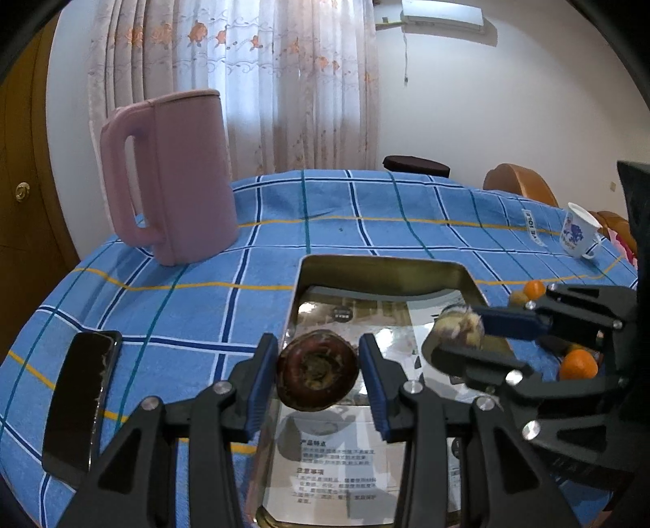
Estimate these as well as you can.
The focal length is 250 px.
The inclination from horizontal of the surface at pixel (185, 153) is 89 deg.
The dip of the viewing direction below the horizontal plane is 34 deg.
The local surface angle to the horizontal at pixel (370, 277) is 87 deg.
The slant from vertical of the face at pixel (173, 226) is 5 deg.
